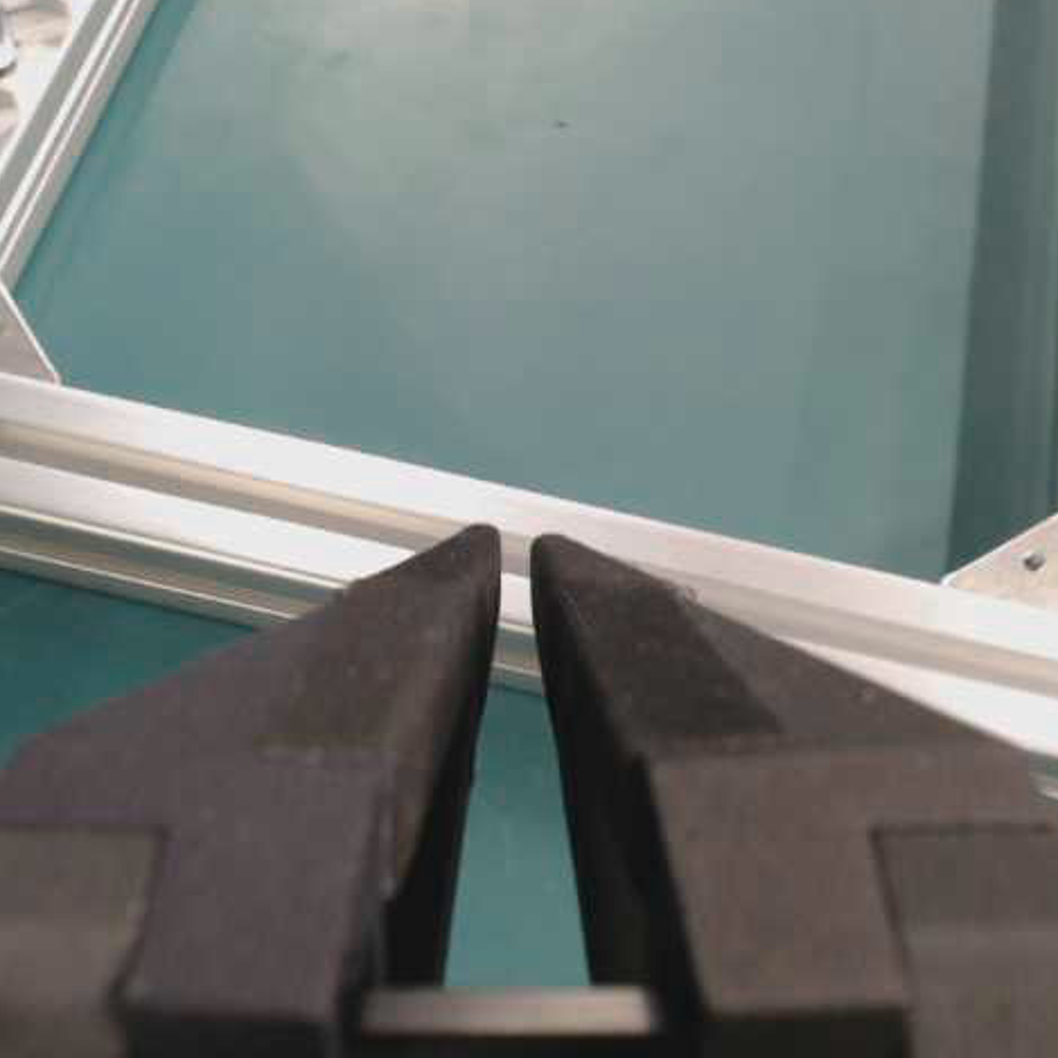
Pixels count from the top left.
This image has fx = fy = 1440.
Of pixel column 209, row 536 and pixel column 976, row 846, pixel column 209, row 536 is lower.
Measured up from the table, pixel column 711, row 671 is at 0.193 metres.
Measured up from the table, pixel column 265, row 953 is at 0.210 metres.
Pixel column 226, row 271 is 0.000 metres above the table.
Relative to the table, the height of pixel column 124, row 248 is 0.000 metres.
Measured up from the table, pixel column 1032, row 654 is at 0.028 metres.
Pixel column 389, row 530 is 0.021 metres above the table.
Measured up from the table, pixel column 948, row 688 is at 0.026 metres.
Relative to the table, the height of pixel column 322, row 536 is 0.025 metres.
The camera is 0.268 metres above the table.
